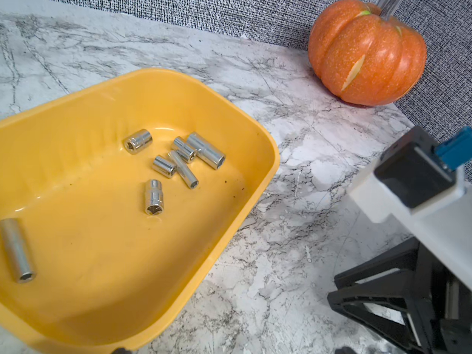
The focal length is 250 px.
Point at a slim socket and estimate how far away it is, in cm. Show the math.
Pixel: (15, 244)
Edges: (6, 218), (26, 282)
Size in pixels = √((26 − 6)² + (282 − 218)²) = 67 px
Actual size ≈ 4.5 cm
Depth = focal length × actual size / size in pixels = 250 × 4.5 / 67 = 16.8 cm
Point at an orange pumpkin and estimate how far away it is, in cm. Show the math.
Pixel: (367, 54)
Edges: (314, 24), (412, 86)
Size in pixels = √((412 − 314)² + (86 − 24)²) = 116 px
Actual size ≈ 20.2 cm
Depth = focal length × actual size / size in pixels = 250 × 20.2 / 116 = 43.5 cm
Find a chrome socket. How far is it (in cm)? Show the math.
Pixel: (209, 153)
Edges: (187, 137), (222, 163)
Size in pixels = √((222 − 187)² + (163 − 137)²) = 44 px
Actual size ≈ 4.7 cm
Depth = focal length × actual size / size in pixels = 250 × 4.7 / 44 = 26.7 cm
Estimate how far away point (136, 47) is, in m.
0.361
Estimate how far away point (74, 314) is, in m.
0.168
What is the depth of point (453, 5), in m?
0.524
